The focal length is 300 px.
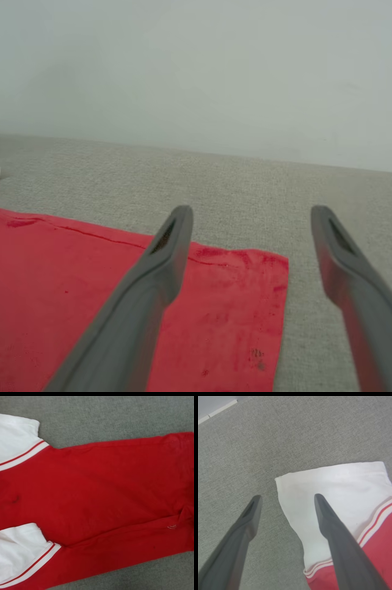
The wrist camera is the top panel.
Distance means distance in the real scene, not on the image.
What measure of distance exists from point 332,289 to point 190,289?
0.453ft

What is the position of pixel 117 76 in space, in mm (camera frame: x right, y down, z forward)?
(-137, -214, 562)

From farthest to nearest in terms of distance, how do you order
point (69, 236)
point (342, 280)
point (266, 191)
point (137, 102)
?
1. point (137, 102)
2. point (266, 191)
3. point (69, 236)
4. point (342, 280)

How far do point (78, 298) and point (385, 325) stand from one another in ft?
0.629

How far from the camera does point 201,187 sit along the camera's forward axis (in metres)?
0.320

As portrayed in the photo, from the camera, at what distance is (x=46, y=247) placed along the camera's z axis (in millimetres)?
247

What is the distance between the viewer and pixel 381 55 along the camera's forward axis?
427 mm

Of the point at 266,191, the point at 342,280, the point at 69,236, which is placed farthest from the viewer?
the point at 266,191

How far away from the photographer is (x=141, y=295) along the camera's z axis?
0.078m

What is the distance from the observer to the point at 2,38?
0.581 m

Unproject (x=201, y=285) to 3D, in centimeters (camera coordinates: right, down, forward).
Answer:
(0.4, 6.1, 20.8)

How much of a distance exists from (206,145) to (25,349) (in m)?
0.461

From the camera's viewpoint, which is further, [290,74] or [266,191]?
[290,74]

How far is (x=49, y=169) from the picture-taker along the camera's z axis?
0.361 m

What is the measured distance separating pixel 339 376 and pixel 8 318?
19.9 centimetres

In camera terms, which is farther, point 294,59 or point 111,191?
point 294,59

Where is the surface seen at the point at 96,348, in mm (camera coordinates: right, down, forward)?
(-21, 32, 66)

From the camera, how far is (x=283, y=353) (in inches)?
6.66

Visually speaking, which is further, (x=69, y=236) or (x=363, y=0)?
(x=363, y=0)

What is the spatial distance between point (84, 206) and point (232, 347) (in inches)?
7.42

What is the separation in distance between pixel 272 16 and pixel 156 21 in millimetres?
184

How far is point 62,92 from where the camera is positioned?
1.995 ft

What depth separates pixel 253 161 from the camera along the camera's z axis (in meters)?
0.383
